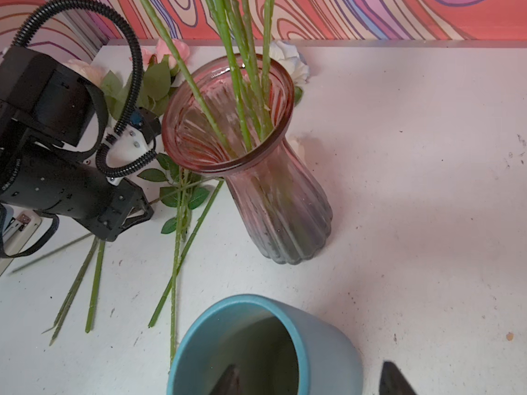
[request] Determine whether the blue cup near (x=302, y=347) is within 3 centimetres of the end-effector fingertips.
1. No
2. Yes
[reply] 1
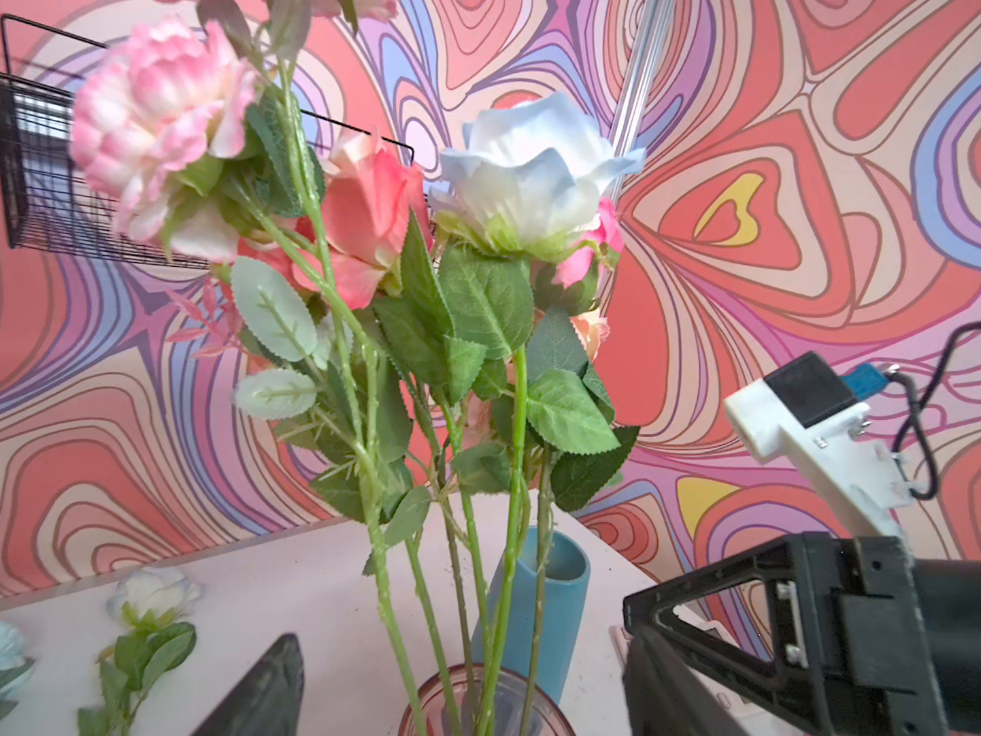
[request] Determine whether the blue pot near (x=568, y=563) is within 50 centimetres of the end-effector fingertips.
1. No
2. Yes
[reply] 2
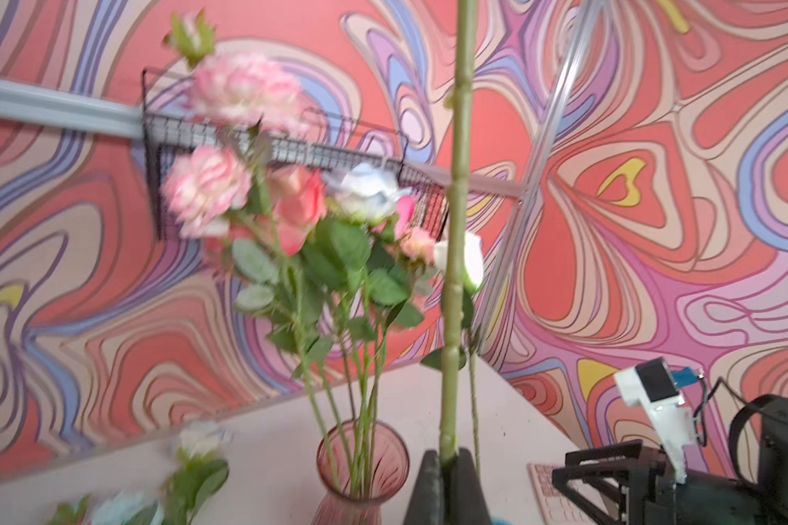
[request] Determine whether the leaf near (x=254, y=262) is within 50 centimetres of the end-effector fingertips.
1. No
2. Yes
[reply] 2
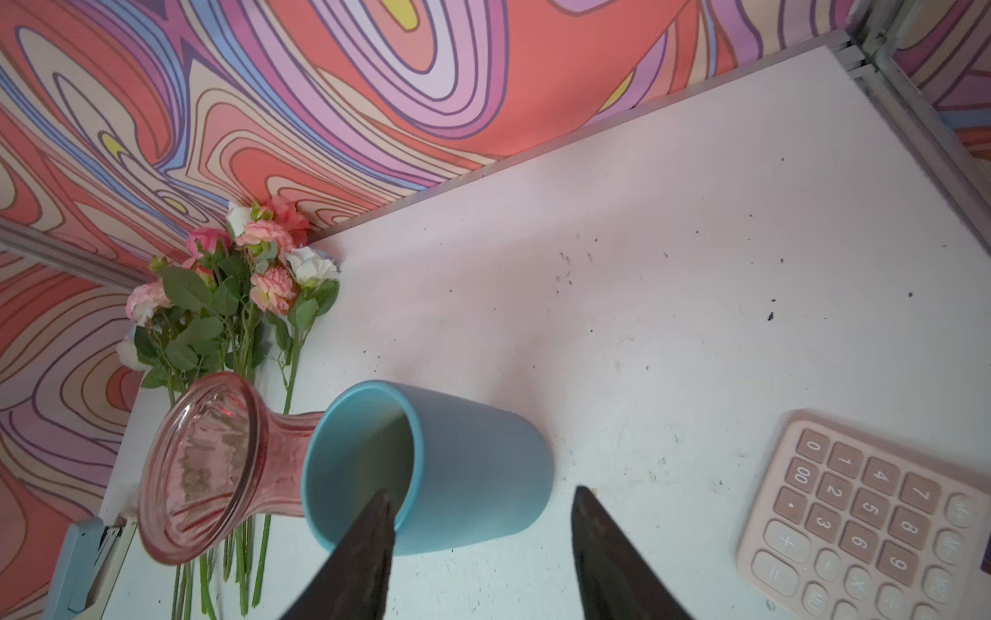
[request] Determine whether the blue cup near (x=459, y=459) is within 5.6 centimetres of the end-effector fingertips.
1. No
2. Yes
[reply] 1
